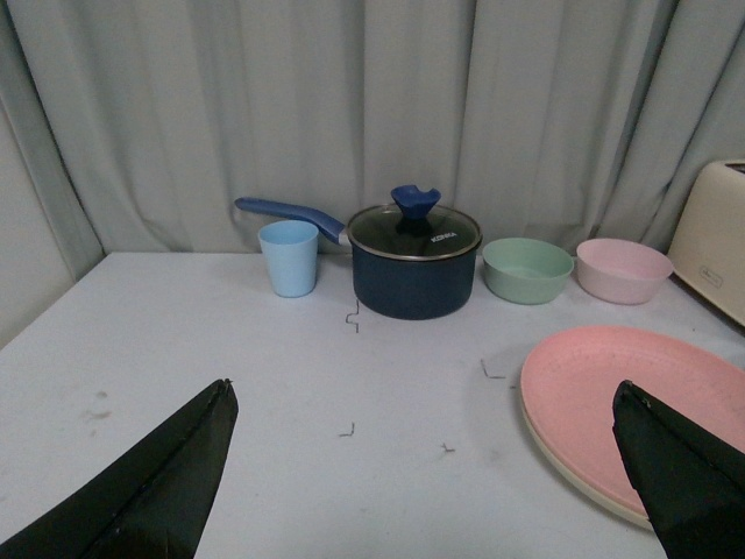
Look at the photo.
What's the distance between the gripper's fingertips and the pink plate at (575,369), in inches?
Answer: The fingertips are 17.1 inches from the pink plate at (575,369).
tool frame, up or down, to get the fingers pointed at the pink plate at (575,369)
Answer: For pointing at the pink plate at (575,369), the required vertical shift in gripper coordinates is down.
